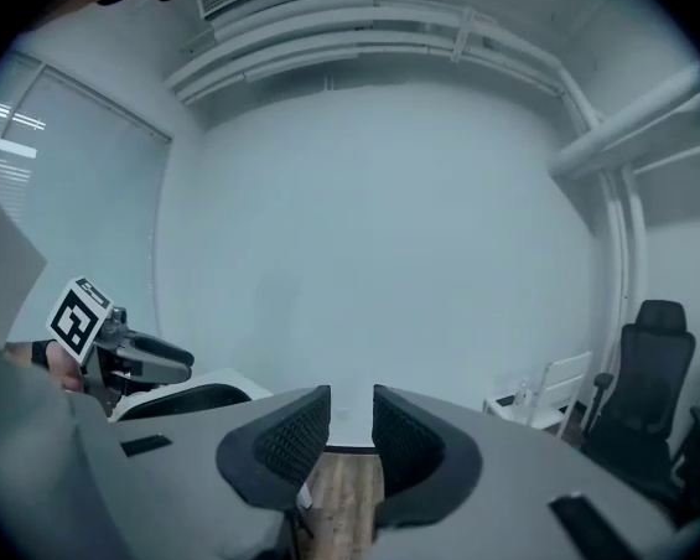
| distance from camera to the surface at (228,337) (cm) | 114.4 |
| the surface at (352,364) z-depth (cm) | 105.9 |
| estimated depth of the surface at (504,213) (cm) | 96.9 |
